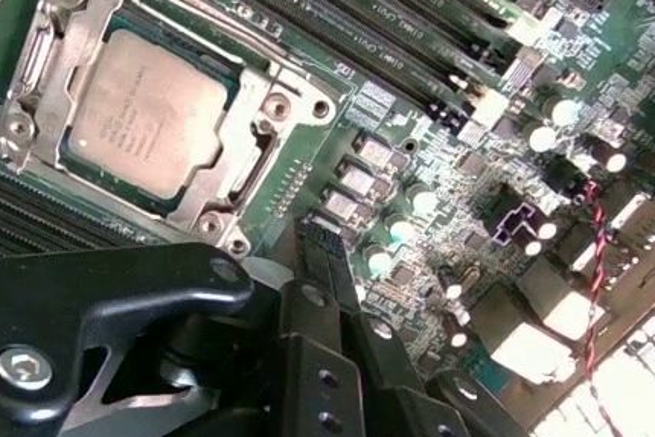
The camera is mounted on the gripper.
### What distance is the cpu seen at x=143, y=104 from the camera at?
18.5 cm.

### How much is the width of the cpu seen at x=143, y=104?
I'd put it at 4.5 cm.

